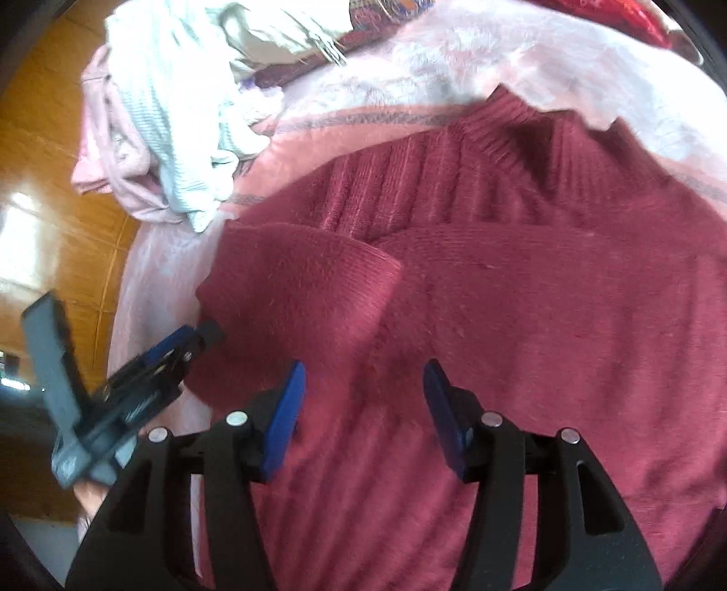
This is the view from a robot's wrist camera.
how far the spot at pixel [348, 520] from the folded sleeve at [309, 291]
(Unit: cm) 15.3 centimeters
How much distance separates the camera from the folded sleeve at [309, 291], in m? 0.163 meters
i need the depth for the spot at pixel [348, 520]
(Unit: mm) 141 millimeters
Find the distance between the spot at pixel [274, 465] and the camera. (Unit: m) 0.069 meters
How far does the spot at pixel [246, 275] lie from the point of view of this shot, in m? 0.196 meters
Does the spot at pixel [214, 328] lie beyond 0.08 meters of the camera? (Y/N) Y
